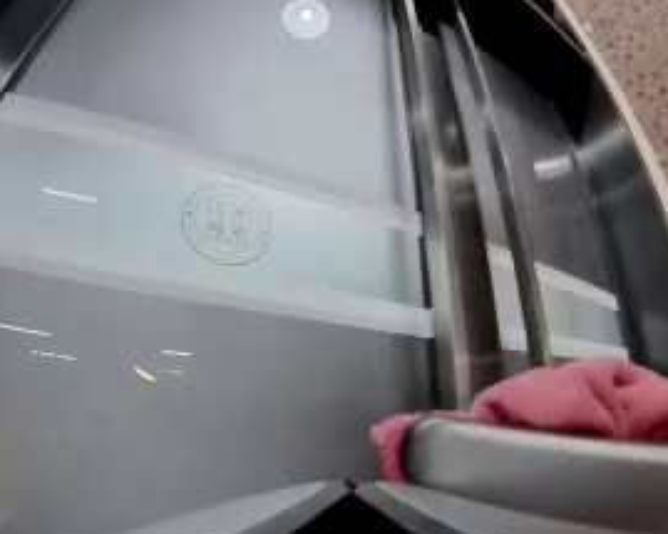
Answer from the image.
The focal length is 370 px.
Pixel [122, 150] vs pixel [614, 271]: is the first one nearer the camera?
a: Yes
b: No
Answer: a
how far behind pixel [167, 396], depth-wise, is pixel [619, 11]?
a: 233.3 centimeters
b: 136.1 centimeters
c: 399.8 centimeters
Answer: b
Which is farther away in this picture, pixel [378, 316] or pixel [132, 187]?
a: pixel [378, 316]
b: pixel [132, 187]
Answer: a
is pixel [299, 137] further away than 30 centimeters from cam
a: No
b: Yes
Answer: b
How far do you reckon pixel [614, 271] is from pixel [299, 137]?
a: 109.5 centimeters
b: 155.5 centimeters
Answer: a
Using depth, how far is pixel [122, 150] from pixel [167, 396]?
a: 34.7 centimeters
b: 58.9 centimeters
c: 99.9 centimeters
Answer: a
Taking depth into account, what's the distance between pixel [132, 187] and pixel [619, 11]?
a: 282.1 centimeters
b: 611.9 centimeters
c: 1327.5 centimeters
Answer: a
